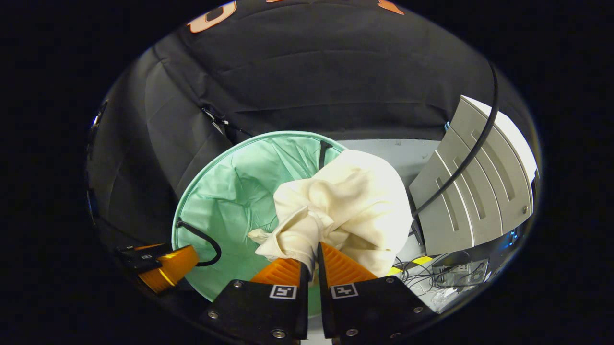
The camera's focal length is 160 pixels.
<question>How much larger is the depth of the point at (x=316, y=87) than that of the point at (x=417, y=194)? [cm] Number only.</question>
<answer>8.9</answer>
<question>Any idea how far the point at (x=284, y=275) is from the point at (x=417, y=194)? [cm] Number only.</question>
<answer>70.3</answer>
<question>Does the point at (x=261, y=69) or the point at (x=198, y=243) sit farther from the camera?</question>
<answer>point at (x=261, y=69)</answer>
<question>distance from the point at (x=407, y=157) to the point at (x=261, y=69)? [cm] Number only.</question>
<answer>95.6</answer>
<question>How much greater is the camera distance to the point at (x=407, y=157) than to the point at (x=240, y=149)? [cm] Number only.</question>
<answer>43.8</answer>
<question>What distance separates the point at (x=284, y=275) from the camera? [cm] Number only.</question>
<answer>8.7</answer>
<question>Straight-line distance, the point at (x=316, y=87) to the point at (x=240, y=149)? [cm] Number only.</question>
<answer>58.8</answer>
